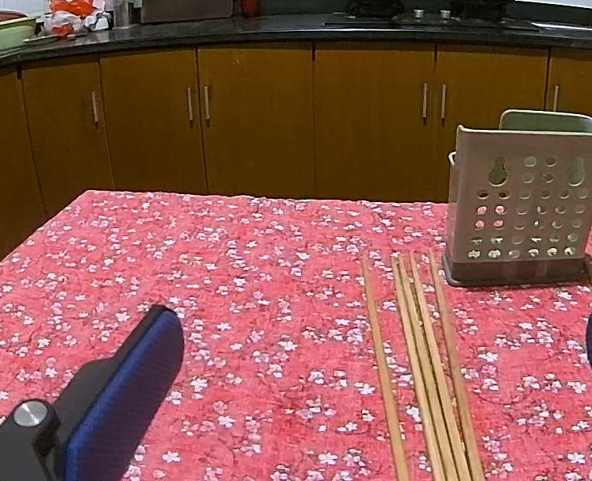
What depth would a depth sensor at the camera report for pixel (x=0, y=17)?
176.1 cm.
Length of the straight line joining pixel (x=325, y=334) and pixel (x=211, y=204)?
27.5 cm.
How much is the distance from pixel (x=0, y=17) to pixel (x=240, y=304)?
216.3 cm.
